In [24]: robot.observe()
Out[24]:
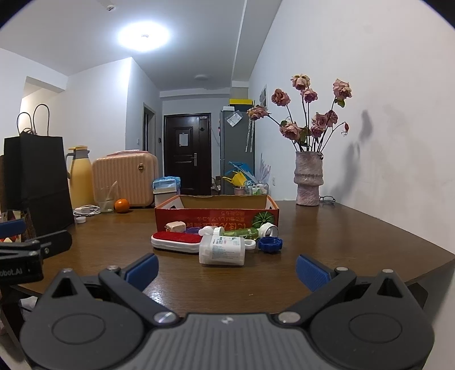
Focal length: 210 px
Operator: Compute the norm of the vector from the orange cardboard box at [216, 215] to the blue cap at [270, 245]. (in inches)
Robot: 6.4 inches
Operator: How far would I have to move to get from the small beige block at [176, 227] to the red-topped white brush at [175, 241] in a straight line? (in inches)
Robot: 2.7 inches
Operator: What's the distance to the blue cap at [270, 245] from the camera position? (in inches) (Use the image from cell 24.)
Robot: 16.8 inches
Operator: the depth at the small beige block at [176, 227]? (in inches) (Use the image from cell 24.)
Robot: 19.5 inches
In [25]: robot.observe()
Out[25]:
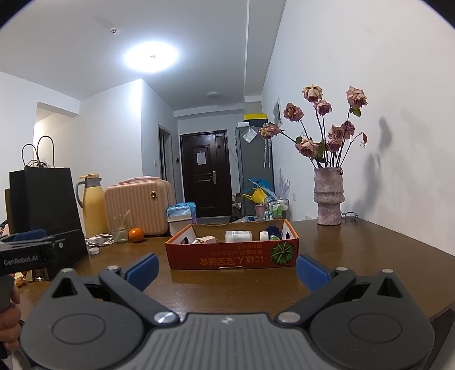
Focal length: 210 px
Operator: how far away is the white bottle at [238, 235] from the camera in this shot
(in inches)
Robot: 25.2 inches
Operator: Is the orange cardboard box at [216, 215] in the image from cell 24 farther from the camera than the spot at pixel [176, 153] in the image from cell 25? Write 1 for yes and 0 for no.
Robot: 0
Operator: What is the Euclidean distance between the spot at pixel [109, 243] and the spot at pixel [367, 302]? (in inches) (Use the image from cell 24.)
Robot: 21.5 inches
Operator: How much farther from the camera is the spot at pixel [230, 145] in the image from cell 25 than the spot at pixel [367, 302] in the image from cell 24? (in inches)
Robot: 195.3 inches
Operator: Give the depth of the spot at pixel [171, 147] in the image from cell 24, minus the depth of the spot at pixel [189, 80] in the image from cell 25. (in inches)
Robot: 69.9 inches
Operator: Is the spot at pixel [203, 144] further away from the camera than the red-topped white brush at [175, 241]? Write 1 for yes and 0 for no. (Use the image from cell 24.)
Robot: 1
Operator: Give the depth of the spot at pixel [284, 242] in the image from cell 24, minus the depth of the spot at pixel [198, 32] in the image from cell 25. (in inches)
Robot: -52.8 inches
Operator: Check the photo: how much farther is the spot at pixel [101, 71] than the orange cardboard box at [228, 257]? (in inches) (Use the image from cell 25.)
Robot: 66.7 inches
